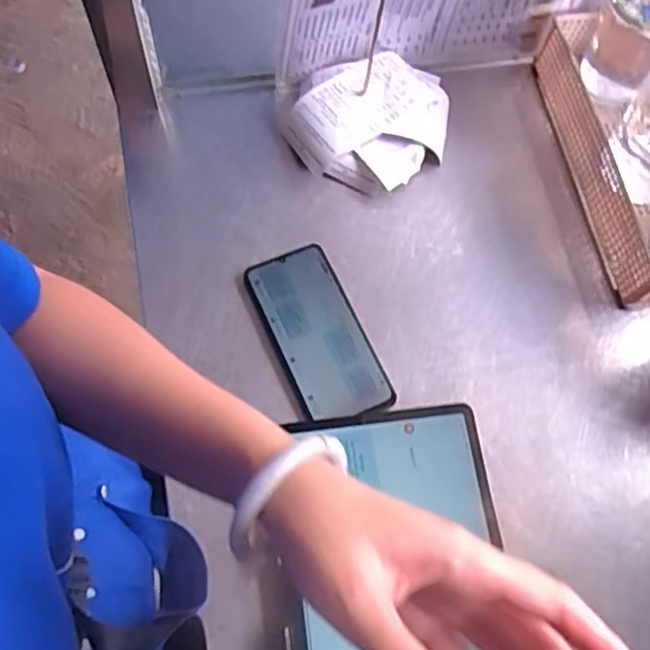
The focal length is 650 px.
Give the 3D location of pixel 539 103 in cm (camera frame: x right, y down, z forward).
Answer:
(23.6, -24.3, 71.6)

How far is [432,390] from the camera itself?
56.6 centimetres

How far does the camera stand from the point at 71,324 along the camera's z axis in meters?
0.35

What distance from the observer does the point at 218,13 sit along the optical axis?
0.82m

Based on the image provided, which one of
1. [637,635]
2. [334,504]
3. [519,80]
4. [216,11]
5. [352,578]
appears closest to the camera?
[352,578]

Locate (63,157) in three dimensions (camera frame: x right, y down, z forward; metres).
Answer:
(-0.649, -0.417, 1.619)

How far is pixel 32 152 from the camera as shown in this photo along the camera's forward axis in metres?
1.63

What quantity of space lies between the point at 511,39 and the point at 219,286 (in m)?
0.41

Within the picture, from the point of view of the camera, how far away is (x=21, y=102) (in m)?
1.66

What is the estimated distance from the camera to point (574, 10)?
66.7 cm

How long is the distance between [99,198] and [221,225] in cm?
108.9

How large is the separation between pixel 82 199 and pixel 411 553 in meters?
1.53

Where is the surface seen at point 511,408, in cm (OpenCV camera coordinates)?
(16.3, 7.2, 56.8)

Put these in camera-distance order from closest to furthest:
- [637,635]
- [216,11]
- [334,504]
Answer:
[334,504] → [637,635] → [216,11]

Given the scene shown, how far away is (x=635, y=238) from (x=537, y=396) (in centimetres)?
17.8

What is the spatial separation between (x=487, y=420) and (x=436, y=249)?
0.17 metres

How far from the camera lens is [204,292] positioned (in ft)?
1.94

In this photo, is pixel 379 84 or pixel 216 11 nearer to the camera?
pixel 379 84

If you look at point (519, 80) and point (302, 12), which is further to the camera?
point (519, 80)

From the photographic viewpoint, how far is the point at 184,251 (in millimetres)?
601

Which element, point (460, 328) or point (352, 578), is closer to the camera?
point (352, 578)

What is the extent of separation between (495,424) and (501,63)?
0.41m

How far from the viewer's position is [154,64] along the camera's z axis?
2.043 feet
